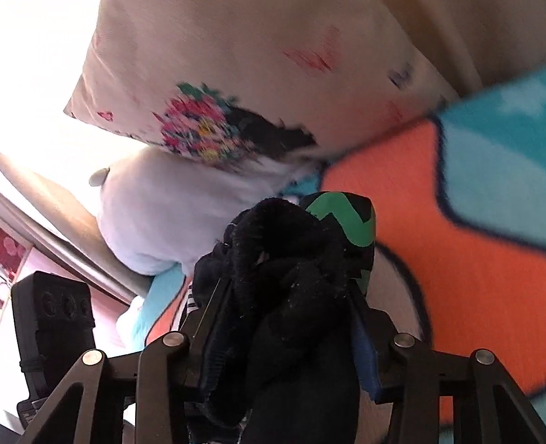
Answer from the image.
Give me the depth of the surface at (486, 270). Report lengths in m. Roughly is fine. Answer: 0.13m
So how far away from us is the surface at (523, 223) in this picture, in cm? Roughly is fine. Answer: 12cm
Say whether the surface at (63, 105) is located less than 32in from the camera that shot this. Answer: yes
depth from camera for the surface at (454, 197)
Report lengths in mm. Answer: 171mm
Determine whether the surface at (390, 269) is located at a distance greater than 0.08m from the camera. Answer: yes
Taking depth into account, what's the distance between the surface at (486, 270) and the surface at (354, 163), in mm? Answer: 175mm
